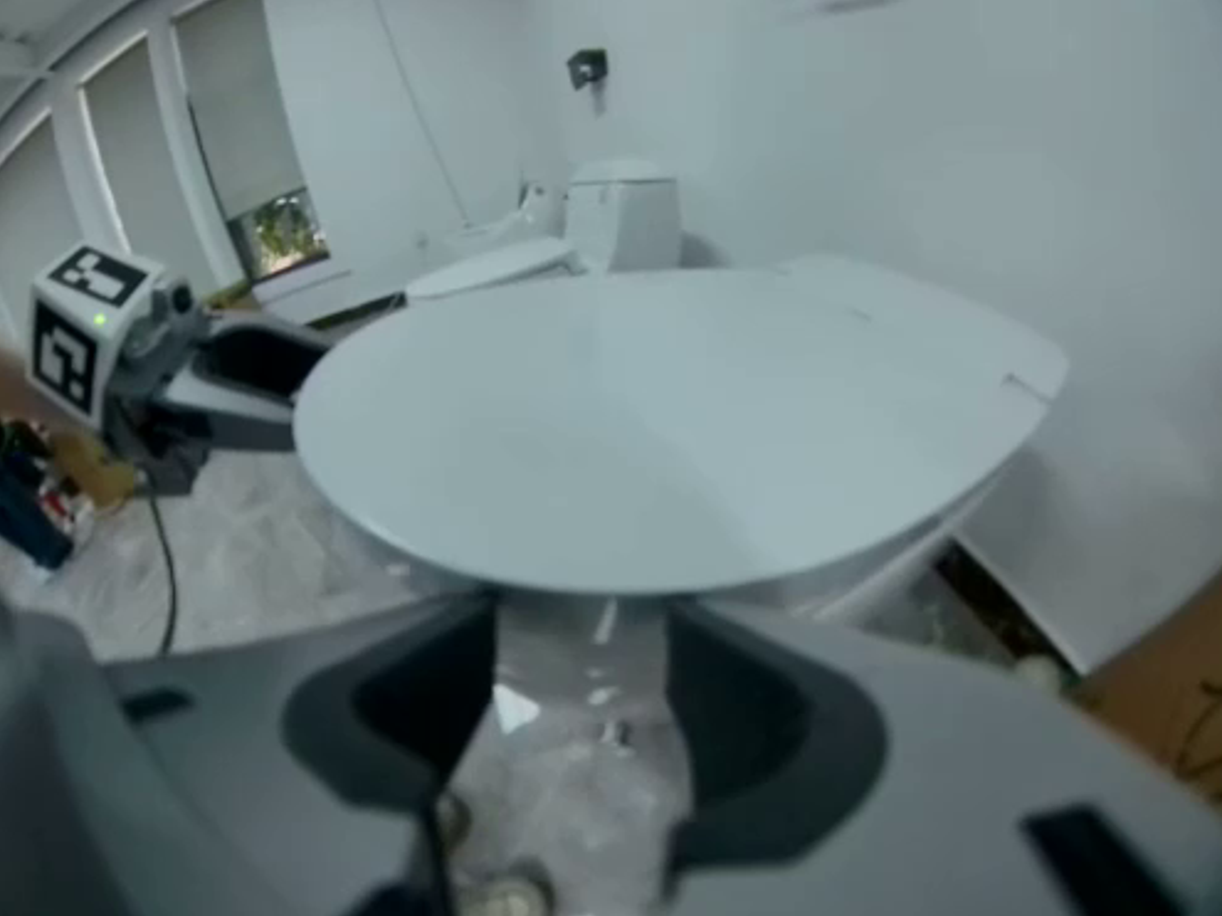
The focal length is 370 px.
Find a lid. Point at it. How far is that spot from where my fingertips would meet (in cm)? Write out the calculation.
Where the fingertips would meet: at (556, 589), depth ~ 10.7 cm
Lid: at (514, 262), depth ~ 88.4 cm
Forward = object depth - fingertip depth = 88.4 - 10.7 = 77.7 cm
Right of the fingertips ~ -15.6 cm
Down from the fingertips ~ -43.6 cm
Straight-line distance = sqrt(forward**2 + right**2 + down**2) = sqrt(77.7**2 + (-15.6)**2 + (-43.6)**2) = 90.5 cm
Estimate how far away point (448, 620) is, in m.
0.076
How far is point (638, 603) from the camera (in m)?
0.098
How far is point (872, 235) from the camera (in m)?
0.522
